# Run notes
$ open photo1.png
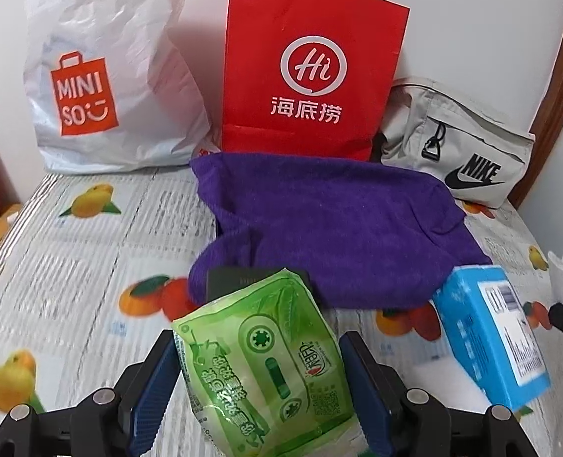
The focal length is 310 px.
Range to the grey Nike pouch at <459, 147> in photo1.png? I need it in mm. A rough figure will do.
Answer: Around 422 millimetres.
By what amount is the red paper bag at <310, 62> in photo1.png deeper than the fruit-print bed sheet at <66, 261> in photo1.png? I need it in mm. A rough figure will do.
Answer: Around 88 millimetres.
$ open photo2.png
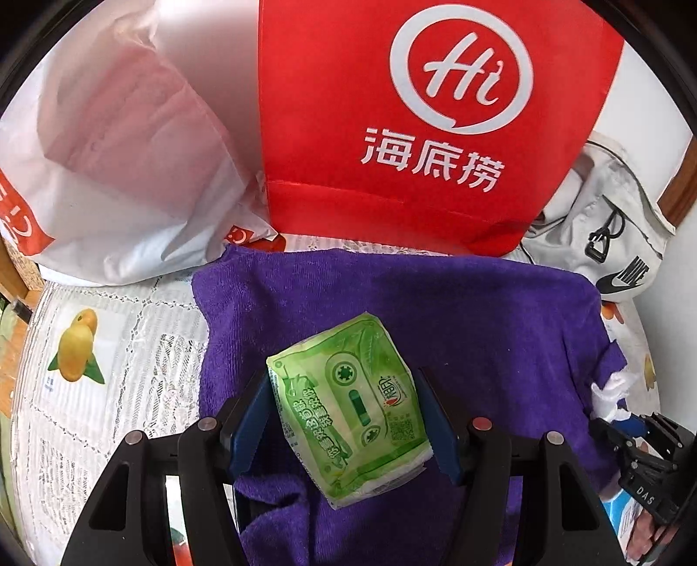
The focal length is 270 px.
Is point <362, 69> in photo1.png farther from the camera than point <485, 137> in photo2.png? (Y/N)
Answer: Y.
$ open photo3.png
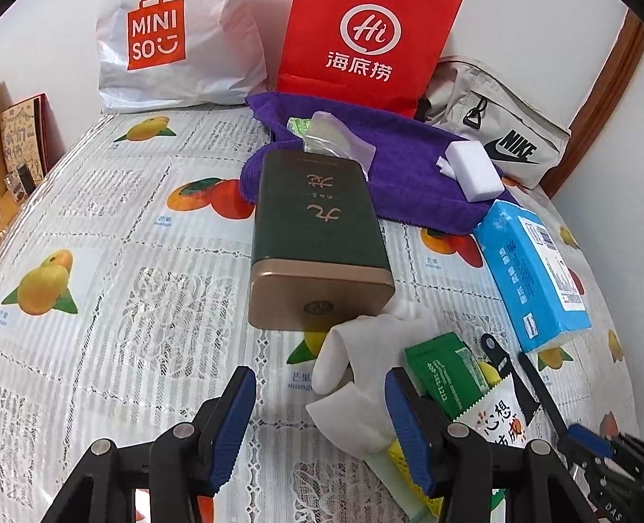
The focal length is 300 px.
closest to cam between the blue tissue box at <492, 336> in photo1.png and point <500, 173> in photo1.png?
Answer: The blue tissue box at <492, 336> in photo1.png.
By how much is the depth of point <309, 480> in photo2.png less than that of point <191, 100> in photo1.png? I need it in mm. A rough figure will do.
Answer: 253 millimetres.
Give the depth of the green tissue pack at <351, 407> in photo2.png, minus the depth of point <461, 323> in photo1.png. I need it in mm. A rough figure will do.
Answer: -158 millimetres.
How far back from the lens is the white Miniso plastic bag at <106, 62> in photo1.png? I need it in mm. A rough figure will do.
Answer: Around 247 millimetres.
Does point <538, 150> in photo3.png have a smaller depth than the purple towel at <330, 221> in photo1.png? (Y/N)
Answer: N.
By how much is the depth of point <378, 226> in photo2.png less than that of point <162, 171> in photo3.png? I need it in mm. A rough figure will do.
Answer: 62 millimetres.
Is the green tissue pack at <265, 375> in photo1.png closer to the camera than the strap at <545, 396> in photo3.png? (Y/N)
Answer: Y.
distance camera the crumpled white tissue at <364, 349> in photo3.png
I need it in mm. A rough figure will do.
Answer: Around 151 millimetres.
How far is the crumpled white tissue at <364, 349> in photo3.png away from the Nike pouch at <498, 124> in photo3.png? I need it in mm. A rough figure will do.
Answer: Around 483 millimetres.
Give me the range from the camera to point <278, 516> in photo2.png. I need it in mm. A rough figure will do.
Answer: Around 89 millimetres.
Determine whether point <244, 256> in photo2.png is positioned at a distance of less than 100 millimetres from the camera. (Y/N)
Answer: N.
